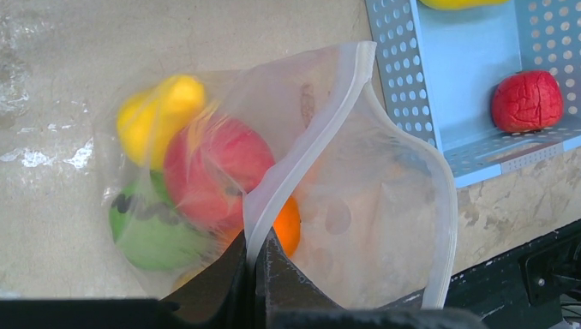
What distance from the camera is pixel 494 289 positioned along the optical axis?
0.463 metres

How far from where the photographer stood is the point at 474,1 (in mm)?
370

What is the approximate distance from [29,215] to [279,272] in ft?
0.984

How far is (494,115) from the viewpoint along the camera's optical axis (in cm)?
42.3

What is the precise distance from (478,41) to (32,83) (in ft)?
1.479

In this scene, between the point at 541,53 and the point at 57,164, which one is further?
the point at 541,53

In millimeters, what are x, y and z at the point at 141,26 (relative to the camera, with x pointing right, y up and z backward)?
(-129, 120, -316)

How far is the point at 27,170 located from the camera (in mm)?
297

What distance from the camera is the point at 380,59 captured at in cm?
37.5

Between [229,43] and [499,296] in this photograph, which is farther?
[499,296]

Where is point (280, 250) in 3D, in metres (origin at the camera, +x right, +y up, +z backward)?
(-0.003, -0.027, -0.114)

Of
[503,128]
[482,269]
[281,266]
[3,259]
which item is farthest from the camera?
[482,269]

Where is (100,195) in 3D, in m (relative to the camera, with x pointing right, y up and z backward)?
(-0.167, -0.027, -0.316)

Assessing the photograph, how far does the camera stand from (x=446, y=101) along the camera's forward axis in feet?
1.372

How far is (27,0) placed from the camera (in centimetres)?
28.7

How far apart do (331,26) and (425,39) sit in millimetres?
110

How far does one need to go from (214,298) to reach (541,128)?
441 mm

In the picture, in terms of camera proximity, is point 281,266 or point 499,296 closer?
point 281,266

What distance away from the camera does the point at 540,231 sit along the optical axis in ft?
1.596

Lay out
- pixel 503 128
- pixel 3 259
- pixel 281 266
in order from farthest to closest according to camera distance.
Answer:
pixel 503 128 > pixel 3 259 > pixel 281 266

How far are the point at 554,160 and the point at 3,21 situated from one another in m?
0.613

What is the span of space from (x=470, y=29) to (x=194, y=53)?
0.307 metres

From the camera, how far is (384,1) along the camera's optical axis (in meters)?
0.346
